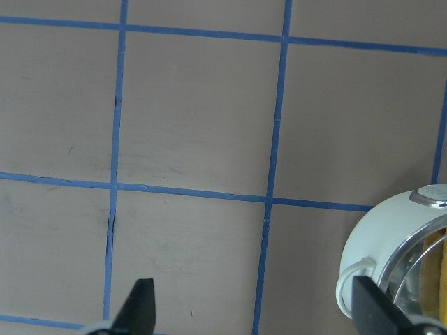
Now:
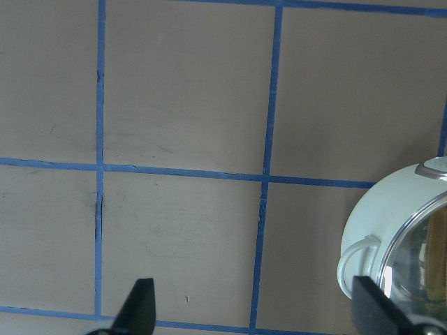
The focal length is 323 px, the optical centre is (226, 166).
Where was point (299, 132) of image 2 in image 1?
[301, 158]
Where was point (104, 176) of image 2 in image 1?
[117, 194]
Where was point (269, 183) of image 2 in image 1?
[273, 205]
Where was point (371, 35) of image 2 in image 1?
[369, 70]
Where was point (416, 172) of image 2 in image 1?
[410, 198]
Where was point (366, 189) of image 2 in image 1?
[364, 212]
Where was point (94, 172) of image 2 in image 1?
[108, 190]
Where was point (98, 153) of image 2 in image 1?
[113, 173]
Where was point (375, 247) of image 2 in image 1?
[371, 268]
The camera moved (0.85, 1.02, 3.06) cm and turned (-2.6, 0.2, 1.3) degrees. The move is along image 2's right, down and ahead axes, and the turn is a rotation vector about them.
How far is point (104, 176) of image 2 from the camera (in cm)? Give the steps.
In image 1: (117, 194)
Lens distortion: small
With the camera's turn undone = (117, 194) rotated by (2.6, -0.2, -1.3) degrees = (117, 182)
Shift in x = 117 - 104 = 13 px
Pixels from centre = 117 - 226 = -109 px
Depth = (focal length · move right - pixels from centre · move ahead) / shift = (323 · 0.85 - (-109) · 3.06) / 13 = (274.55 - (-333.54)) / 13 = 608.09 / 13 = 46.8 cm
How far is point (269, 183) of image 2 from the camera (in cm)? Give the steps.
In image 1: (273, 205)
Lens distortion: small
With the camera's turn undone = (273, 205) rotated by (2.6, -0.2, -1.3) degrees = (272, 189)
Shift in y = 189 - 183 = 6 px, too small to triangulate
Depth by eye ≈ 46.2 cm
